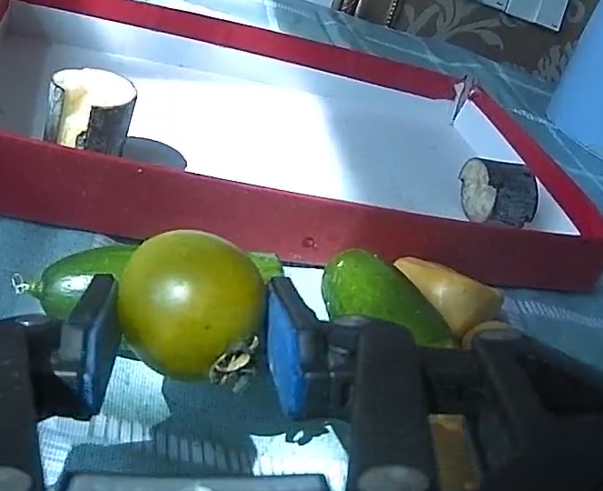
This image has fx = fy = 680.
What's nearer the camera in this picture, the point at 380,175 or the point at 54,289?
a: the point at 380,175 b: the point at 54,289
b
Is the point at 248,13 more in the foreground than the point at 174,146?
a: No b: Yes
a
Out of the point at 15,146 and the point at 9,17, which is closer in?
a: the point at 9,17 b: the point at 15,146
b
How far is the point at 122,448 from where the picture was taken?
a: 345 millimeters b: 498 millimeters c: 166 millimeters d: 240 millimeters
c
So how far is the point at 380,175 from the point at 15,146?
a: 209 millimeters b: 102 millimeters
a
